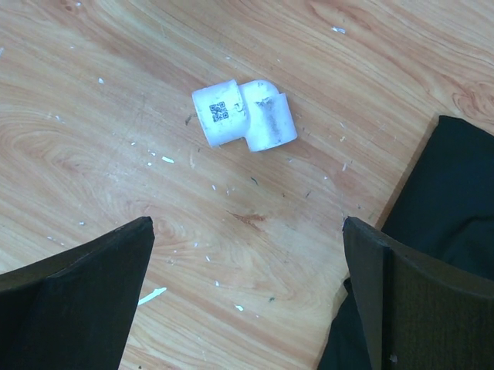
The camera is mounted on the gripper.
the white fitting at x=243, y=111 ahead of fingertips along the tool axis = 8 cm.
